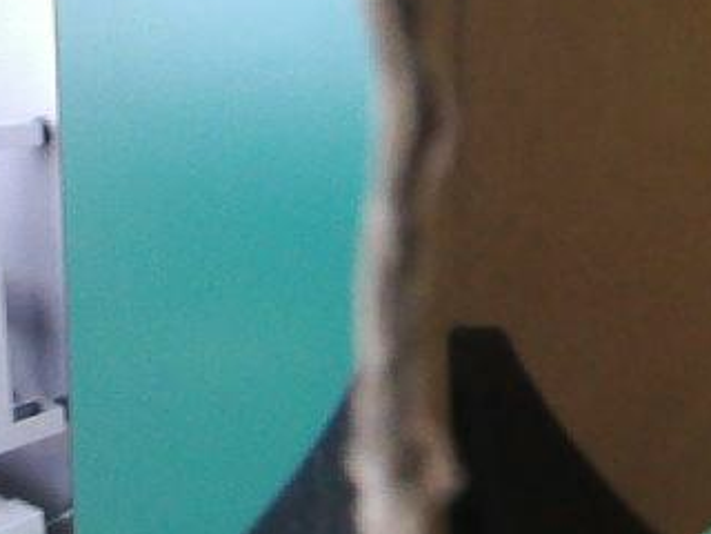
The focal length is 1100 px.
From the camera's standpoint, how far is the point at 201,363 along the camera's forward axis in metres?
0.526

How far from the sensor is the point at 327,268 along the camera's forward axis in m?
0.456

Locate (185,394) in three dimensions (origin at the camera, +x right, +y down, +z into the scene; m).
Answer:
(-0.079, 0.059, 0.537)

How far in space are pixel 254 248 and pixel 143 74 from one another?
0.356 feet

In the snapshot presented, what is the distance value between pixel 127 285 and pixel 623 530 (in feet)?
1.637

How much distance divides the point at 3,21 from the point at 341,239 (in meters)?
2.079

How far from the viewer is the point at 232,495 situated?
519mm

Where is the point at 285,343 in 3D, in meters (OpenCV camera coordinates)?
(-0.030, 0.032, 0.481)

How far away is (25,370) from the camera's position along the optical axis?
2448 millimetres

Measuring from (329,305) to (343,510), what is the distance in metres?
0.375

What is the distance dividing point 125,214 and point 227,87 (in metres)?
0.106

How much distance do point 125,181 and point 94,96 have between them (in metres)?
0.048

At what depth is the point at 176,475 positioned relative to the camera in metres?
0.549

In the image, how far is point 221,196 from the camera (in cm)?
49.8

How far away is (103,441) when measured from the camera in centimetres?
59.4

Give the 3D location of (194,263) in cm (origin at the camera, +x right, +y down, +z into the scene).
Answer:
(-7.4, -0.2, 52.0)

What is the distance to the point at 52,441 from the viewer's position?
7.888 feet

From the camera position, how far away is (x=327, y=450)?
92 mm
